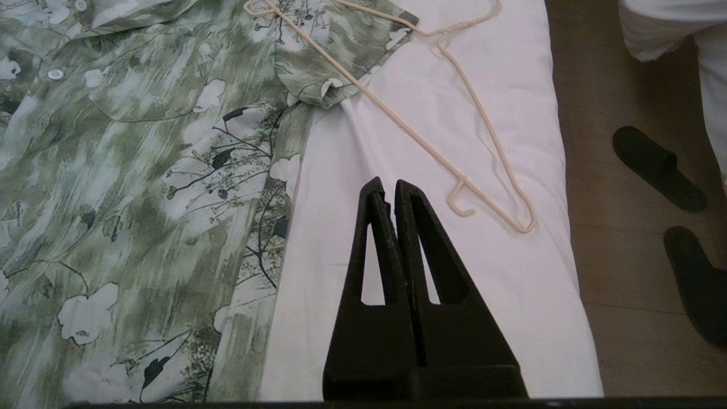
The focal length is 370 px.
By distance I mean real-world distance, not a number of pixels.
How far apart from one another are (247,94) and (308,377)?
0.839 ft

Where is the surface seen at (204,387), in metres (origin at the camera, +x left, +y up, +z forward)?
(0.106, -0.121, 0.241)

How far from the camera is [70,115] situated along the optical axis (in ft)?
1.11

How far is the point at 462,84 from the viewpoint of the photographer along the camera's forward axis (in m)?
0.36

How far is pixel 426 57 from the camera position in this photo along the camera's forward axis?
0.37m

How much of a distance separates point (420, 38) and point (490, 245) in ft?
0.76

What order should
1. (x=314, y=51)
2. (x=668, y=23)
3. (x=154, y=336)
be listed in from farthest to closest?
(x=668, y=23) → (x=314, y=51) → (x=154, y=336)

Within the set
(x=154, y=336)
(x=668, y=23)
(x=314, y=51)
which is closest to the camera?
(x=154, y=336)

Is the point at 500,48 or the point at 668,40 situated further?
the point at 668,40

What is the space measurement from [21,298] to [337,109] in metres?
0.28

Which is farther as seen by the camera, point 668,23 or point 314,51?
point 668,23

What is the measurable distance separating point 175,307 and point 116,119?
0.19m

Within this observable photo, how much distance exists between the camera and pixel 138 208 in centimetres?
29.1

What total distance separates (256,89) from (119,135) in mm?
127

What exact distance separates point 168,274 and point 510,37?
1.286 feet

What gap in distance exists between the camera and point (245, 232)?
0.932 feet

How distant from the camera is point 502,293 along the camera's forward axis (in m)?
0.27

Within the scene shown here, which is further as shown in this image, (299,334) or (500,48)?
(500,48)

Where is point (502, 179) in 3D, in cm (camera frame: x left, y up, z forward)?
(-11.7, 2.2, 31.0)

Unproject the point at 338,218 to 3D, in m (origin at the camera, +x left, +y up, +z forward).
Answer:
(0.021, -0.010, 0.292)

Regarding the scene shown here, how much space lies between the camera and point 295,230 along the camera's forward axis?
28.8 centimetres

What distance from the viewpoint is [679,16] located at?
0.71m

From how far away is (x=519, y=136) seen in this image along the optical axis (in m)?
0.33
